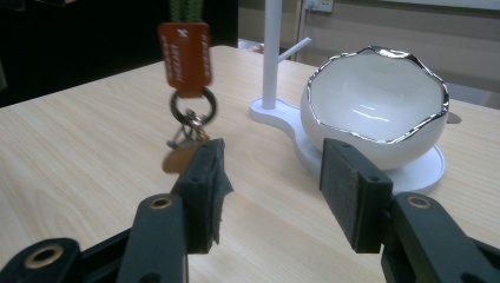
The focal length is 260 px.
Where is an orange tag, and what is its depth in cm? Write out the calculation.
Location: (184, 37)
Edge pixels: (183, 23), (186, 97)
Apparent size = √((186 − 183)² + (97 − 23)²) = 74 px
Real size ≈ 3.7 cm
Depth = focal length × real size / apparent size = 260 × 3.7 / 74 = 13.0 cm
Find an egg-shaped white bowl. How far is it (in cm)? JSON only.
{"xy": [375, 103], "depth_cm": 29.1}
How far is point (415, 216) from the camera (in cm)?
6.1
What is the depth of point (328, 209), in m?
0.240
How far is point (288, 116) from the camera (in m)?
0.356
